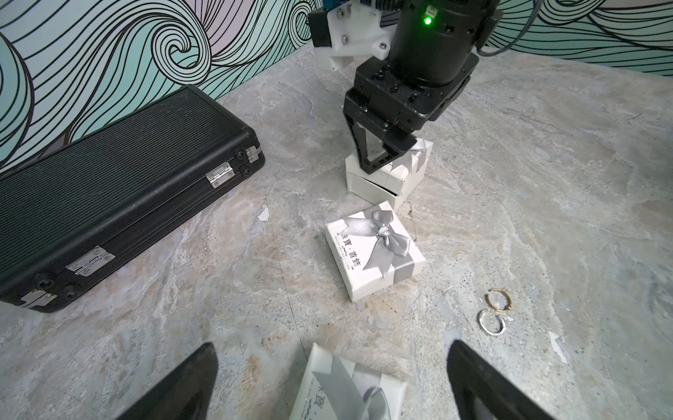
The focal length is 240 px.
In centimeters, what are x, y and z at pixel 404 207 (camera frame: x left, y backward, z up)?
(-9.0, -29.4, 0.8)

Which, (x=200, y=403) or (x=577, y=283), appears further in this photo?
(x=577, y=283)

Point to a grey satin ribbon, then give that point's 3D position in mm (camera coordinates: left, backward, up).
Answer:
(350, 390), at (-13, -164, -115)

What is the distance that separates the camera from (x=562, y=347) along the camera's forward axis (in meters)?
0.197

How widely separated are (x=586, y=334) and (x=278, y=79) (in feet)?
1.956

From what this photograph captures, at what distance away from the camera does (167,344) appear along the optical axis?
236mm

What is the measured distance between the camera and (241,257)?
0.921 feet

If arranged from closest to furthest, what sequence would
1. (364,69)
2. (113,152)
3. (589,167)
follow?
(364,69) < (589,167) < (113,152)

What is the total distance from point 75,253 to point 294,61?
526 millimetres

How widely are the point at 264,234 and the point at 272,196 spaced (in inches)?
2.31

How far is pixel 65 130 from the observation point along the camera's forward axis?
1.271ft

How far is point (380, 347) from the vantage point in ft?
0.696

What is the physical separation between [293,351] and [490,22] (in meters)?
0.275

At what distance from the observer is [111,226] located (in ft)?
0.840

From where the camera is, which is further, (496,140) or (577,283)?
(496,140)

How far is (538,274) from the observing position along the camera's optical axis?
0.760 ft

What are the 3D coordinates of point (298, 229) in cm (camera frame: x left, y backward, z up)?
(4.2, -29.3, -1.8)

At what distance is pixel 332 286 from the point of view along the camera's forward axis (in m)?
0.248
